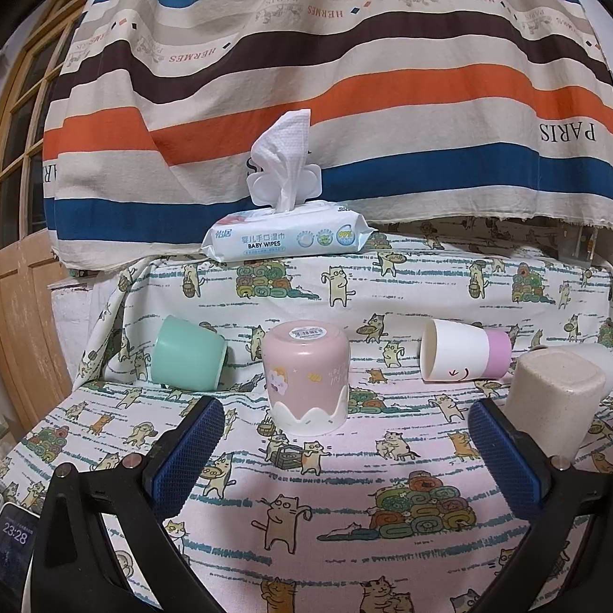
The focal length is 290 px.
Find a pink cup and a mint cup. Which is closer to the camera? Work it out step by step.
Pink cup: pixel (304, 354), depth ≈ 24.1 cm
Mint cup: pixel (189, 354), depth ≈ 31.5 cm
Compare the depths: 24.1 < 31.5
Answer: pink cup
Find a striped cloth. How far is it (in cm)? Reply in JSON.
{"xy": [443, 107], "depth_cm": 33.6}
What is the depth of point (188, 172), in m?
0.35
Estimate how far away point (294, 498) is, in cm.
18.5
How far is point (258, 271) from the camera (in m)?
0.36
